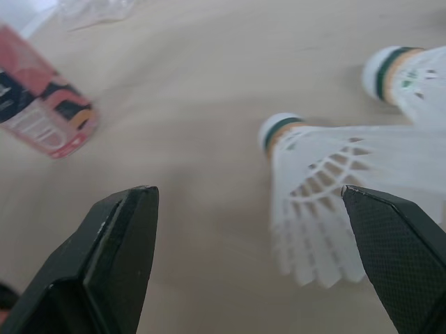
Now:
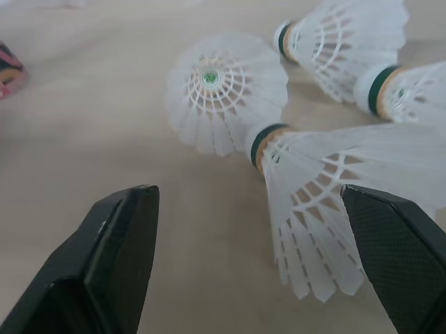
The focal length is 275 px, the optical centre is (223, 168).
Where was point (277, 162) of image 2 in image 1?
moved
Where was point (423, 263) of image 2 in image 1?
on the gripper
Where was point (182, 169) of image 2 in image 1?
hidden
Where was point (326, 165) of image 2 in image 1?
moved
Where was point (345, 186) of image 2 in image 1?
on the gripper
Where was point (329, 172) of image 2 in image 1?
moved
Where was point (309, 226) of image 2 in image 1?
moved
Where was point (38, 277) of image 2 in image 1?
on the gripper
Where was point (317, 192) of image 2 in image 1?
moved
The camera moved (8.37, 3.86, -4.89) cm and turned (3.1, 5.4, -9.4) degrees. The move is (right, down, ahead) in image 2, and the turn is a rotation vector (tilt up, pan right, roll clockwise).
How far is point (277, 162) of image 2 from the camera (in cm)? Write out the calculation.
Match in image 1: it moved, so can't triangulate
Depth by eye ≈ 11.7 cm
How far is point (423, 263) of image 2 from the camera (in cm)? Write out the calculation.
Match in image 1: it moves with the camera, so can't triangulate
Depth by eye ≈ 6.1 cm
